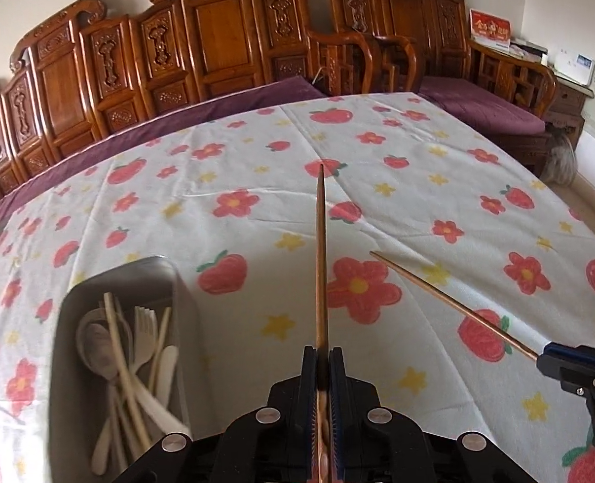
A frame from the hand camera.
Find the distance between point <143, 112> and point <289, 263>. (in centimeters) about 113.1 cm
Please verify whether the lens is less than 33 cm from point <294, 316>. yes
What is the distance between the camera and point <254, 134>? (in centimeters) about 49.6 cm
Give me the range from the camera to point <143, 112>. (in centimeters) about 104.3 cm
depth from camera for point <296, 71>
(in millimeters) about 1111 mm
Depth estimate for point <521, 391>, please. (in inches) about 6.5 in
